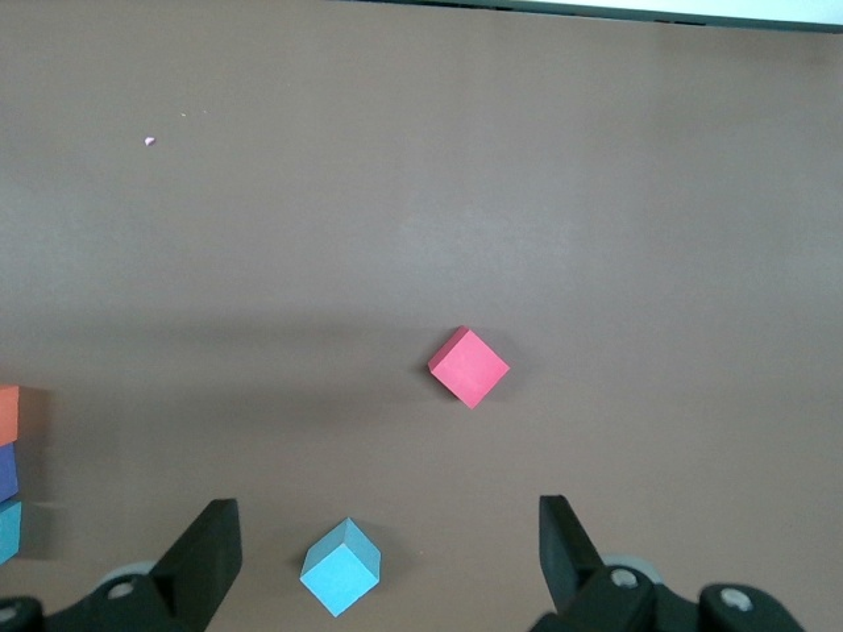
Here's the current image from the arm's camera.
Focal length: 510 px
**Measure the width of the pale pink block near (464, 365) from the image.**
Maybe 0.067 meters.

**what is distance of the light blue block near (340, 572) to the camera**
Around 0.534 meters.

**If I drew a straight line from the pale pink block near (464, 365) to the light blue block near (340, 572), how long would it be?**
Around 0.255 meters, point to point.

